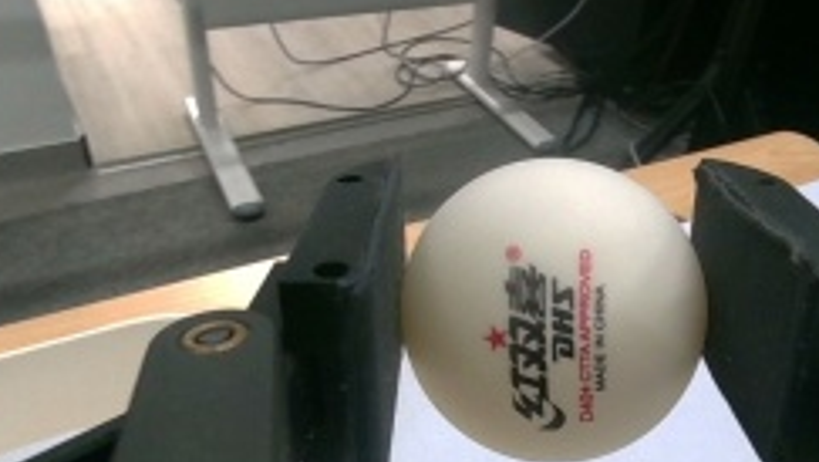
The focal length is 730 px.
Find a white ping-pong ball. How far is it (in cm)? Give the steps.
Pixel: (554, 288)
Opposite edges: (554, 160), (554, 460)
Size in pixels = 460 - 160 = 300 px
Physical size ~ 4.3 cm
Depth = focal length * physical size / size in pixels = 730 * 4.3 / 300 = 10.5 cm
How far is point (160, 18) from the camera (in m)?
2.408
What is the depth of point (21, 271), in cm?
141.5
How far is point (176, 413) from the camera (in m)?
0.065
